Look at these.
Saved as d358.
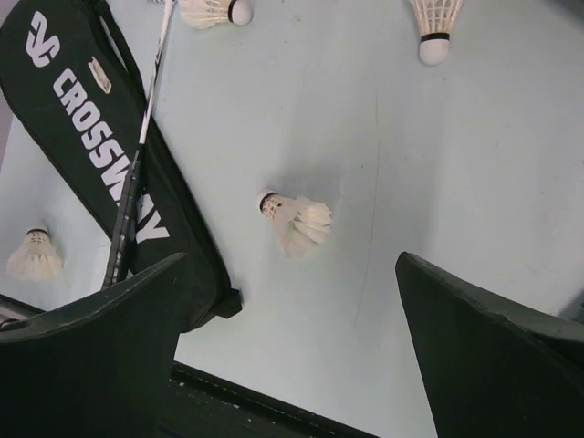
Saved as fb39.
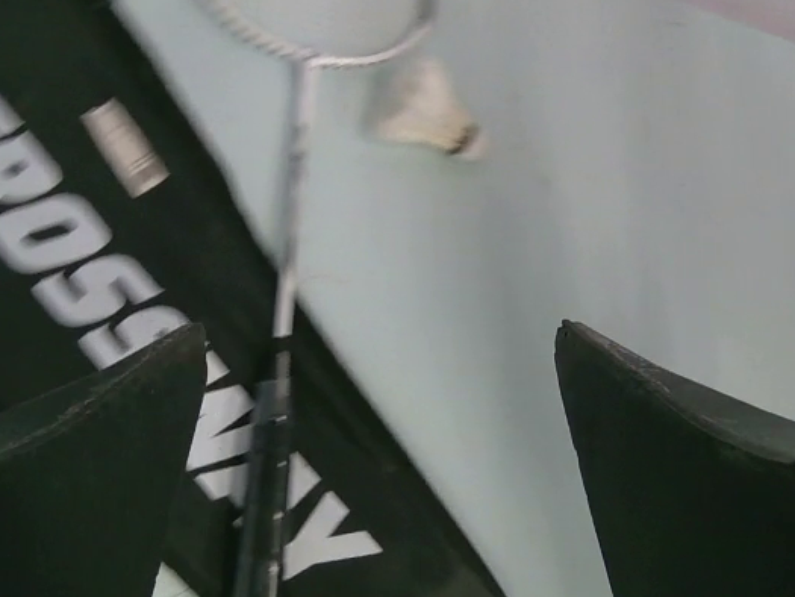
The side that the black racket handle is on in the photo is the left.
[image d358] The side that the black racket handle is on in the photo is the left.
